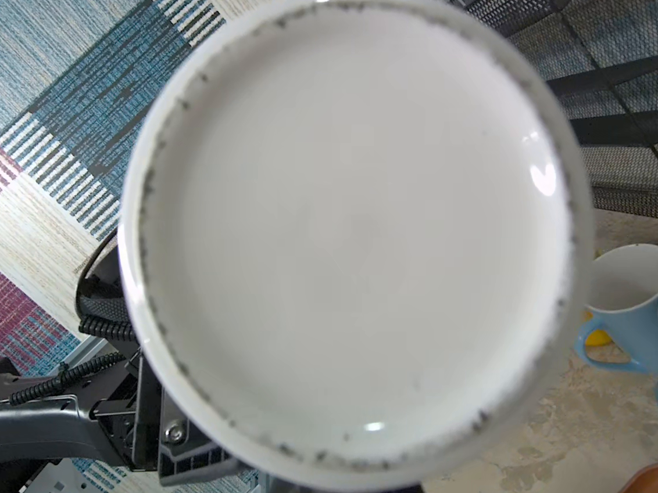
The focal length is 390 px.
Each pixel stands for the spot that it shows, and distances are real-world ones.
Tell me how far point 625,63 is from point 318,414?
23.91 inches

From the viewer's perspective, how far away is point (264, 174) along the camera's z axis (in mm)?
60

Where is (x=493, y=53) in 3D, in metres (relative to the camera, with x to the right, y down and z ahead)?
(0.022, -0.024, 0.051)

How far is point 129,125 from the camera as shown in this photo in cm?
66.1

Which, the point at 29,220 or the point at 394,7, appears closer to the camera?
the point at 394,7

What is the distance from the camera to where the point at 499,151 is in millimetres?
54

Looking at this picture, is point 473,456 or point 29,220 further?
point 29,220

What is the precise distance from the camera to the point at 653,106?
46.8 cm

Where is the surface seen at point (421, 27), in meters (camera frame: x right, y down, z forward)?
(0.013, -0.028, 0.052)

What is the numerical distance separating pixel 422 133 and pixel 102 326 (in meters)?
0.245

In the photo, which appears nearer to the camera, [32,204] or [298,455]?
[298,455]

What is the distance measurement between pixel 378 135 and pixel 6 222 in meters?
0.803

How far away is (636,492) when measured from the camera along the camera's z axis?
33.0 cm

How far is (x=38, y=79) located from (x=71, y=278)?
1.001ft

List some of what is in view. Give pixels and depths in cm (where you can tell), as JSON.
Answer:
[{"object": "white mug", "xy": [354, 241], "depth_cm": 5.8}, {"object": "black wire rack", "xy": [639, 65]}]

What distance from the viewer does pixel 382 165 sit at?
0.057 m

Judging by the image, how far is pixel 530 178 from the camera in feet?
0.177

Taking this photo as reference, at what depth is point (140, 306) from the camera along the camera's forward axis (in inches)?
2.40
